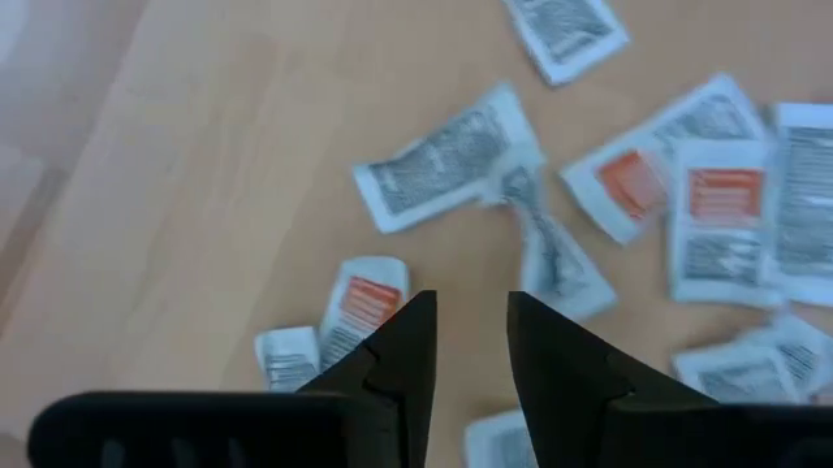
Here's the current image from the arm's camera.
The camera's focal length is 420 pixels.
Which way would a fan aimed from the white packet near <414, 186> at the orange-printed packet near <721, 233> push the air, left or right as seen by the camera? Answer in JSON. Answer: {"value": "right"}
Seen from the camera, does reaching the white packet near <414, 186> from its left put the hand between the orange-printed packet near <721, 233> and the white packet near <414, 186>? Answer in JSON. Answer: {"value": "no"}
